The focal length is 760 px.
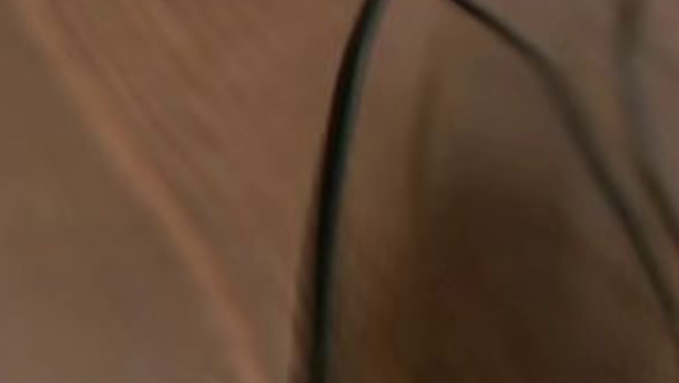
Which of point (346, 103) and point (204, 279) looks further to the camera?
point (346, 103)

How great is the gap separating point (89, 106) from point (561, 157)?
180mm

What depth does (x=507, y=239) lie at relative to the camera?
285 mm

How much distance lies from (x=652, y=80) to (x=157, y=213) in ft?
0.73

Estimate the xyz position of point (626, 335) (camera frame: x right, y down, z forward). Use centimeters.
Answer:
(11.0, 5.5, 28.1)

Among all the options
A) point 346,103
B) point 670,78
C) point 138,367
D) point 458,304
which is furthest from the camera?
point 670,78

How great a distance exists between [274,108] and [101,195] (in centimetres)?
6.8

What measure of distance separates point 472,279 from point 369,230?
0.04 m

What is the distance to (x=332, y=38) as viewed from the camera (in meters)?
0.30

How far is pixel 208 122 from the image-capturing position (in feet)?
0.90

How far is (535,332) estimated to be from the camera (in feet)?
0.90

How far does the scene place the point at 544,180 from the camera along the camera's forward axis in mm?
298

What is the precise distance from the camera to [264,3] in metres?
0.30

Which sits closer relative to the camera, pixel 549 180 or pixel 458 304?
pixel 458 304

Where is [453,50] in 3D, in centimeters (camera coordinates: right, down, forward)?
(4.8, -5.9, 31.3)

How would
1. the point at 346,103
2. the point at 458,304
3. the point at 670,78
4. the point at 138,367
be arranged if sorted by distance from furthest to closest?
1. the point at 670,78
2. the point at 346,103
3. the point at 458,304
4. the point at 138,367

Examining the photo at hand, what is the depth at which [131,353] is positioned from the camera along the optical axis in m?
0.24

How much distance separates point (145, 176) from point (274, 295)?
0.193 feet

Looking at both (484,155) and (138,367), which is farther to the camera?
(484,155)

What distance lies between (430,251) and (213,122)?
0.09 m

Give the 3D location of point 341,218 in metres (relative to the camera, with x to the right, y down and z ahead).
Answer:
(0.002, 0.009, 0.272)

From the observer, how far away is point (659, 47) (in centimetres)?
34.2

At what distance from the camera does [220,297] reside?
25.1cm
